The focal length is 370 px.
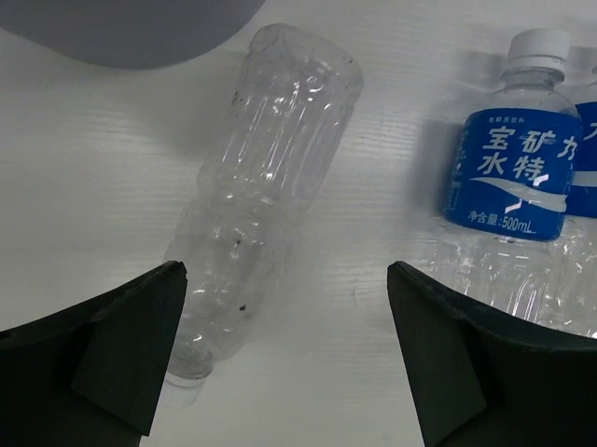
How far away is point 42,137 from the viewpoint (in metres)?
0.209

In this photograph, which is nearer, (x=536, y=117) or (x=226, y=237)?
(x=536, y=117)

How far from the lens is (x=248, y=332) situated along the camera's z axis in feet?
0.808

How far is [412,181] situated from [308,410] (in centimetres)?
17.9

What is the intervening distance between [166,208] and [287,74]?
0.111 meters

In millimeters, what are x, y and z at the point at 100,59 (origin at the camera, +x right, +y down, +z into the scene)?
(-114, -97, 205)

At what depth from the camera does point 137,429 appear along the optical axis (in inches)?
4.24

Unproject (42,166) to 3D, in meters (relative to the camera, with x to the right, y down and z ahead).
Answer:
(-0.152, -0.037, 0.211)

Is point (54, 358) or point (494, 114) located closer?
point (54, 358)

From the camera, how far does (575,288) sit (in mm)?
277

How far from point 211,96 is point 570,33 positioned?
9.54 inches

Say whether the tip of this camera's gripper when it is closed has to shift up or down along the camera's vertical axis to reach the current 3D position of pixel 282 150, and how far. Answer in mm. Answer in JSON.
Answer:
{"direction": "up", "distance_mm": 66}

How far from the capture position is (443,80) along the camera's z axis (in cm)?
23.7

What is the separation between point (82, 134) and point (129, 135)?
0.086 feet

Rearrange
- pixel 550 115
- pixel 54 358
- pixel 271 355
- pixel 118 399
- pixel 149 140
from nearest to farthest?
1. pixel 54 358
2. pixel 118 399
3. pixel 550 115
4. pixel 149 140
5. pixel 271 355

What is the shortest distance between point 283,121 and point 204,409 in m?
0.201

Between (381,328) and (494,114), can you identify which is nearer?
(494,114)

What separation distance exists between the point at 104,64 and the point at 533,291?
12.84 inches

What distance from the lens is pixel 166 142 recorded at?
0.219 m

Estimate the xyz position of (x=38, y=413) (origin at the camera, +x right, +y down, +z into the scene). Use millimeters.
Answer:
(-50, 35, 69)

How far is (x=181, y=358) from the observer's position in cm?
24.2

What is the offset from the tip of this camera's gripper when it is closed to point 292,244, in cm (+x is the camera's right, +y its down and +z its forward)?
(0.0, -0.6, 9.1)

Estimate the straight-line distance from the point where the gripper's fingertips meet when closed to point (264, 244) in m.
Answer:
0.090

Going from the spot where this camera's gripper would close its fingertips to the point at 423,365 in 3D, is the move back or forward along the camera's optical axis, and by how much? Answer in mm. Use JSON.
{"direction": "back", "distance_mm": 40}

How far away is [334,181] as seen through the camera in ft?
0.779

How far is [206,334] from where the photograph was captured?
0.242 meters

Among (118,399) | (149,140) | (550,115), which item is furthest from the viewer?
(149,140)
